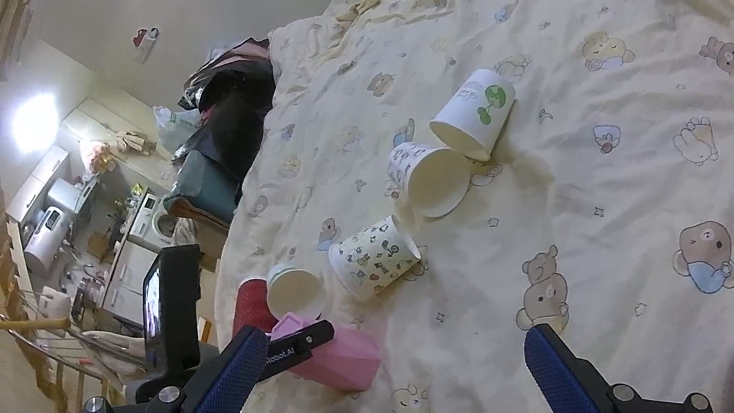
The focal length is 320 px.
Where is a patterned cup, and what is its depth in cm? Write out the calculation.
Position in the image: (367, 261)
Endpoints: (339, 279), (407, 234)
Size in pixels = √((407 − 339)² + (279 − 234)²) = 82 px
Actual size ≈ 7.5 cm
Depth = focal length × actual size ÷ size in pixels = 320 × 7.5 ÷ 82 = 29.3 cm
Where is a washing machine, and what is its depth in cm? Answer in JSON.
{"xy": [154, 226], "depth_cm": 230.2}
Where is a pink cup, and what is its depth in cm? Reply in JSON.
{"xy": [347, 362], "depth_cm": 26.7}
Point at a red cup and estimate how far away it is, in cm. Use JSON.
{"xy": [253, 312], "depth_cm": 36.4}
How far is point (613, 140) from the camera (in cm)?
21.3
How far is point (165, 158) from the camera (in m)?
2.632
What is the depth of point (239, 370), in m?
0.085
